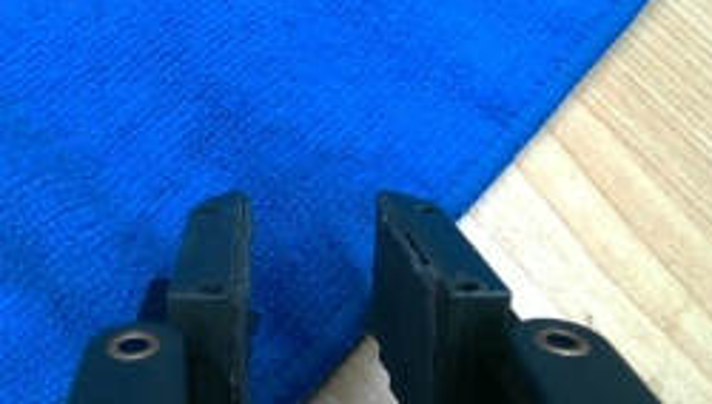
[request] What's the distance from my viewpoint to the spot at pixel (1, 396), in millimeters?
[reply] Approx. 77 millimeters
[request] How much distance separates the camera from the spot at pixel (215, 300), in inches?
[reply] Approx. 2.6 inches
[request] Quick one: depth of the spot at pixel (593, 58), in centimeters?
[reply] Approx. 15.2 centimeters
